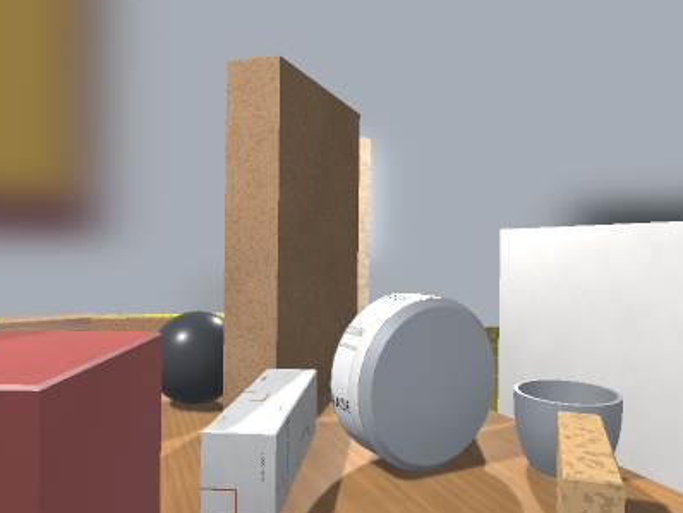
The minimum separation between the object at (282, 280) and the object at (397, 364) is 0.067 m.
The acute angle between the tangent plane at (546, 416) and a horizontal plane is 88°.
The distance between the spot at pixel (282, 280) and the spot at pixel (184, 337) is 0.076 m.
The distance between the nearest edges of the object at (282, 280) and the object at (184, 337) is 0.005 m.
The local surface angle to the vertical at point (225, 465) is 0°.
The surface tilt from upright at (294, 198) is 0°.
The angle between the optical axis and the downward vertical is 89°.
